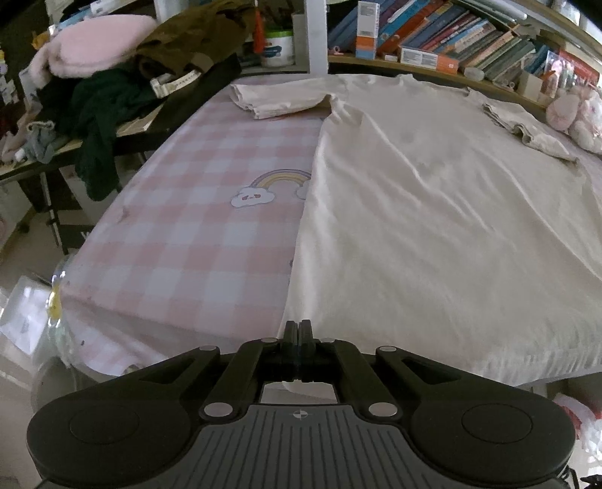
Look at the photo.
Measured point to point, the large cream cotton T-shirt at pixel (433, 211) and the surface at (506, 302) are 10.6 cm apart.
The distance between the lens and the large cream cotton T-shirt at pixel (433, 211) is 23.4 cm.
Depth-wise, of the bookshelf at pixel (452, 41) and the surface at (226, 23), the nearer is the surface at (226, 23).
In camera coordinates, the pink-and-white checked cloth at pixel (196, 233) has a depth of 23.3 cm.
